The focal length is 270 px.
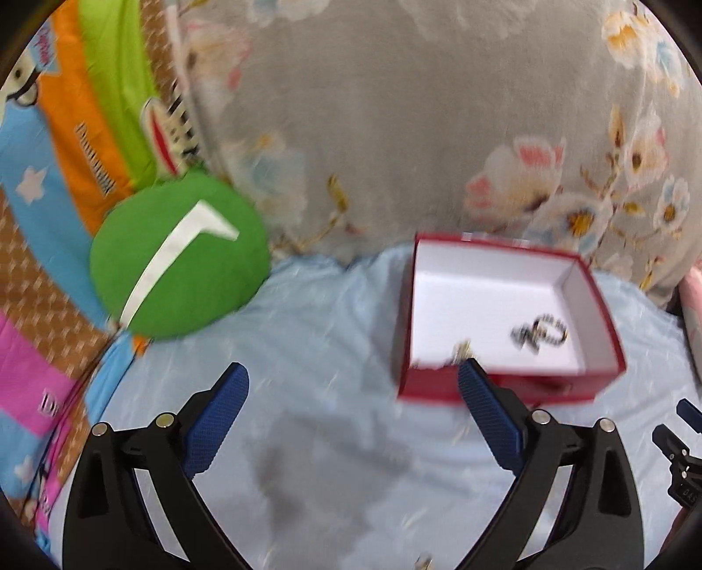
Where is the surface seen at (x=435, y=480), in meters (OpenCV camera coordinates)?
(0.091, 0.210, 0.224)

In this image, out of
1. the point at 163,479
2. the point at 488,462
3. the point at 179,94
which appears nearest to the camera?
the point at 163,479

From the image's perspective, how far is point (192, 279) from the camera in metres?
0.402

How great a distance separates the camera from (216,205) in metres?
0.436

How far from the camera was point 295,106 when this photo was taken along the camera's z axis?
0.334 metres

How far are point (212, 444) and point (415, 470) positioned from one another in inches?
9.76

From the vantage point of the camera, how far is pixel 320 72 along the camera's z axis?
29.0cm

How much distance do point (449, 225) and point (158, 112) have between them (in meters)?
0.576

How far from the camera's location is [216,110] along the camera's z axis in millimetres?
346

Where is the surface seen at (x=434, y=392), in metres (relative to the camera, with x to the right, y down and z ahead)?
(0.100, 0.130, 0.298)

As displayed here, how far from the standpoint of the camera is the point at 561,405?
27.0 cm

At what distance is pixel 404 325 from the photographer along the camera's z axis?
0.403 meters

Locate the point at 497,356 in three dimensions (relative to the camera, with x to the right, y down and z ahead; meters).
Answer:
(0.216, 0.106, 0.347)

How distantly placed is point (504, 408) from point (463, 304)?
37.7cm

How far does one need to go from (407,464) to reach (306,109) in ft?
1.579

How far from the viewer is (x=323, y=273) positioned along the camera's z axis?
1.686ft

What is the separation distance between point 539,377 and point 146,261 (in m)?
0.576

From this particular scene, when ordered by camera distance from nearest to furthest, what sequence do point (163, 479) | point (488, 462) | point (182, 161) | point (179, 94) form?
point (163, 479), point (488, 462), point (179, 94), point (182, 161)

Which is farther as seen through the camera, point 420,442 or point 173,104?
point 173,104

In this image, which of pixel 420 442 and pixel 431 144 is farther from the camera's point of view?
pixel 431 144

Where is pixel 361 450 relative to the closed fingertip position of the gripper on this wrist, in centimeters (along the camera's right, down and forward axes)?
(1.2, 15.0, 13.0)

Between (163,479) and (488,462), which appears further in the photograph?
(488,462)

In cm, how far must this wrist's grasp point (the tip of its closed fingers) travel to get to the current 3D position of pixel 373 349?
25.6

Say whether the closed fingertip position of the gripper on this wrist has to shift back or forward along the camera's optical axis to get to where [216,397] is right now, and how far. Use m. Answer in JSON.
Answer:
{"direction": "back", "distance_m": 0.050}

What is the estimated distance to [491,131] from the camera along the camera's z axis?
31.0cm

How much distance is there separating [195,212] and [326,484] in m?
0.460

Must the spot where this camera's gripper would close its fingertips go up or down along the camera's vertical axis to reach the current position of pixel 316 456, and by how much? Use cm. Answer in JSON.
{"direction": "down", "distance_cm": 15.9}
